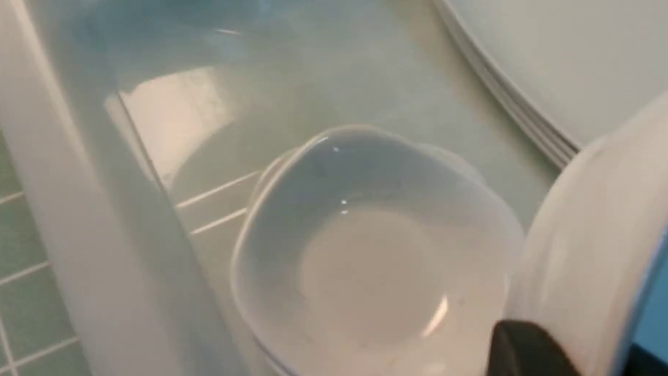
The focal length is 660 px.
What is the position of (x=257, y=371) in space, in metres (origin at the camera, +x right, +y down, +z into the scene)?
(-0.041, 0.099, 0.353)

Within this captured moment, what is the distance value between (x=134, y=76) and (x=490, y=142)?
22.7 cm

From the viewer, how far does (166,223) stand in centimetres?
37.3

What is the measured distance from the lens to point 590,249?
0.352 feet

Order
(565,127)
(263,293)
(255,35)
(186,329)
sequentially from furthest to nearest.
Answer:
(255,35) > (565,127) > (263,293) > (186,329)

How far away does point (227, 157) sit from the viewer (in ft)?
1.307

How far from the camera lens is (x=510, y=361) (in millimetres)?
97

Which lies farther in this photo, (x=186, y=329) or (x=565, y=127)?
(x=565, y=127)

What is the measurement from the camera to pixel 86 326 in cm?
22.3

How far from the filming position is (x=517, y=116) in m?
0.377

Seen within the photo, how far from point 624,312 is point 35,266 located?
351 millimetres

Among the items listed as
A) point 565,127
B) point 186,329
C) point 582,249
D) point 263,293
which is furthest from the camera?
point 565,127

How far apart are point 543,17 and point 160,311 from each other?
28.0 centimetres

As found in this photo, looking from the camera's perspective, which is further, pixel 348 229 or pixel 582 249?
pixel 348 229

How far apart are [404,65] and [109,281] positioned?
10.20 inches

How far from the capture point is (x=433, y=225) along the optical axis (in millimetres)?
313

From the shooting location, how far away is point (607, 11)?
39.2cm

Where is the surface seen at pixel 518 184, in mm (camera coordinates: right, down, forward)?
(109, -2, 397)

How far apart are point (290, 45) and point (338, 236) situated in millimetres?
163

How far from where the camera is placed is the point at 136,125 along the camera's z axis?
0.404 m

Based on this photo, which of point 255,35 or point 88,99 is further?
point 255,35

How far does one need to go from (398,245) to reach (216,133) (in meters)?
0.149

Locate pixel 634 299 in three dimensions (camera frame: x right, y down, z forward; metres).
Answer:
(0.042, 0.015, 0.093)
